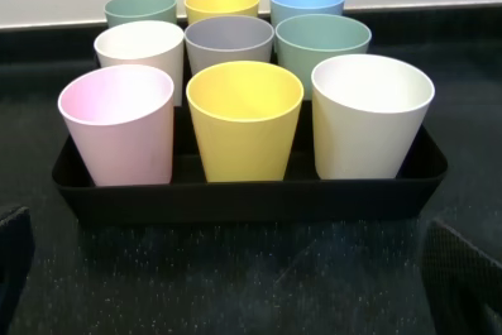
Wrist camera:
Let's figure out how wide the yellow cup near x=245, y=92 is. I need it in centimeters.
6.5 cm
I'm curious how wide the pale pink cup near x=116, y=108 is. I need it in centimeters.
6.8 cm
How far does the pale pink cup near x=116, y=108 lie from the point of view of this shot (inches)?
12.1 in
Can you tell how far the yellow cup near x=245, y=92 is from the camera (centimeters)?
30.4 cm
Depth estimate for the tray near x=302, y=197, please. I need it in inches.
10.5 in
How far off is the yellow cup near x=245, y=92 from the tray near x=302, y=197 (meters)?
0.086 m
